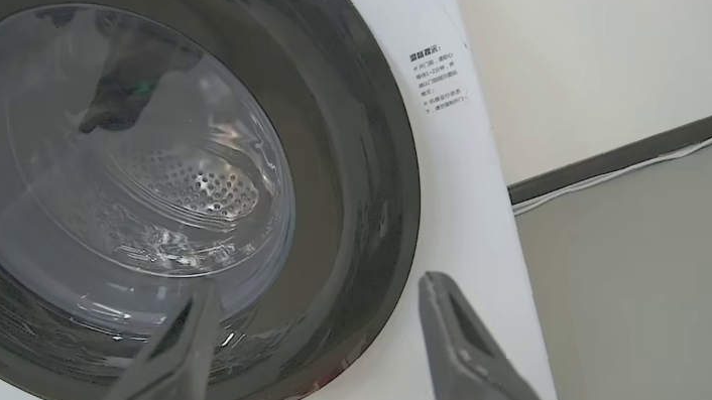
**Question:** Is the surface at (x=362, y=58) out past 10 cm from the camera?
**Answer:** Yep.

**Question:** From the camera, how far is the surface at (x=50, y=15)? Round it.
**Answer:** 34 cm.

**Question:** At what distance from the camera does the surface at (x=452, y=226) appear? Round it.
**Answer:** 42 cm.

**Question:** I'd like the distance from the camera to the surface at (x=76, y=327). Round it.
**Answer:** 47 cm.

**Question:** Compare the depth of the surface at (x=247, y=267) and the surface at (x=52, y=1). Which is farther?
**Answer:** The surface at (x=247, y=267).

